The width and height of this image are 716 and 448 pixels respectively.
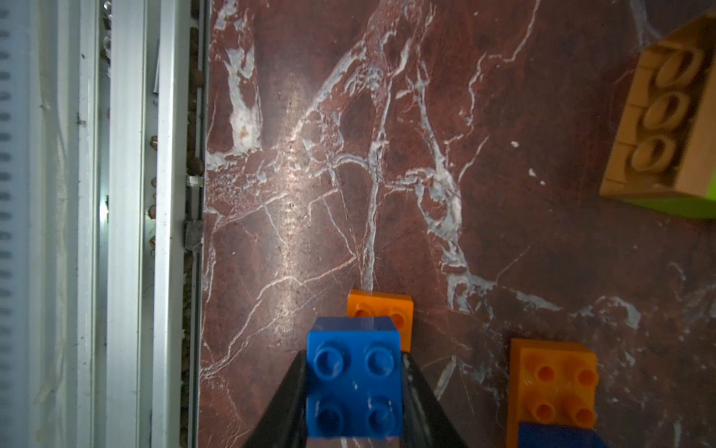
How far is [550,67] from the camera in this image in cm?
11.9

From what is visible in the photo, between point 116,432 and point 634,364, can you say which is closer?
point 634,364

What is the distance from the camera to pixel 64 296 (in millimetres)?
148

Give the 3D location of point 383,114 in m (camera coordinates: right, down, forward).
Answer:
(0.016, -0.050, 0.128)

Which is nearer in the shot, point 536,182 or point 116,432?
point 536,182

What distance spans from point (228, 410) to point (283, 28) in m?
0.20

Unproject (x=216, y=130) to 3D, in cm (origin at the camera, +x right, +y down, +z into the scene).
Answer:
(-7.5, -4.6, 13.9)

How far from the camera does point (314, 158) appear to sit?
133mm

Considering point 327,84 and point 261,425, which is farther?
point 327,84

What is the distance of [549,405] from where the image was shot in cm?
11.0

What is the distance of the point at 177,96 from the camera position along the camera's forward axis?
142mm

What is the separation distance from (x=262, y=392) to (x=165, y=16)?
0.20m

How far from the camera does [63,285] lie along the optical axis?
0.15m

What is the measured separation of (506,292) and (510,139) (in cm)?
7.0

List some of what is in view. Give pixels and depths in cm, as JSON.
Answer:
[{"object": "blue brick", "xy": [355, 376], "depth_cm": 8.2}]

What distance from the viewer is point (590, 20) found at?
4.57 inches

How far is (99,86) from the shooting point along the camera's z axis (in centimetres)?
14.6

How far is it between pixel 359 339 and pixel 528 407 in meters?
0.09
